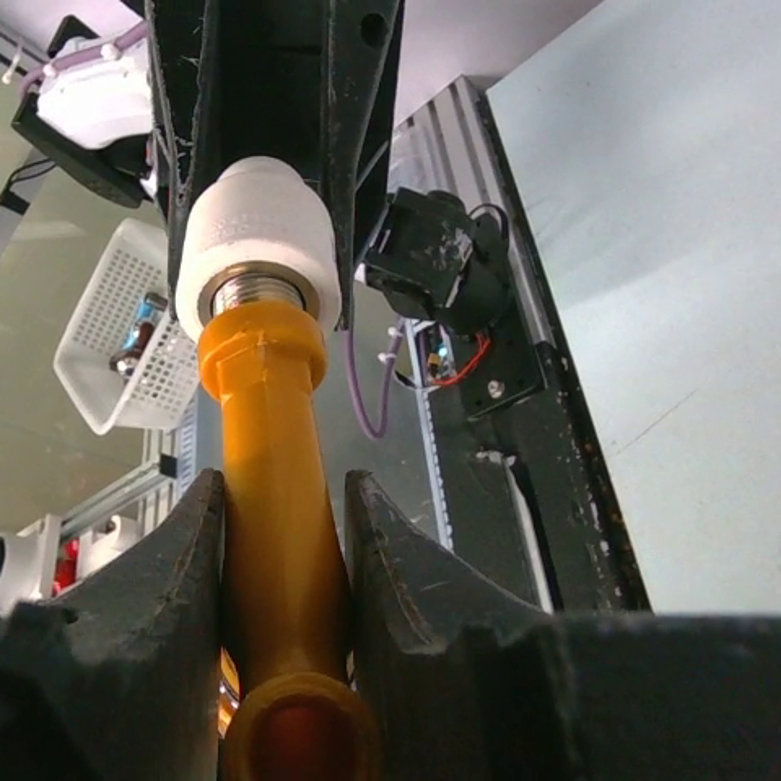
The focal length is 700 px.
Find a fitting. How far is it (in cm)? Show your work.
Pixel: (256, 236)
Opposite edges: (183, 250), (334, 243)
Size in pixels = √((334 - 183)² + (250 - 243)²) = 151 px
Physical size ≈ 3.7 cm
Depth = focal length · physical size / size in pixels = 700 · 3.7 / 151 = 17.2 cm
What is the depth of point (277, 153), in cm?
21.6
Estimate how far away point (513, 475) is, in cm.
54.3
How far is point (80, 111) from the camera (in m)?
0.488
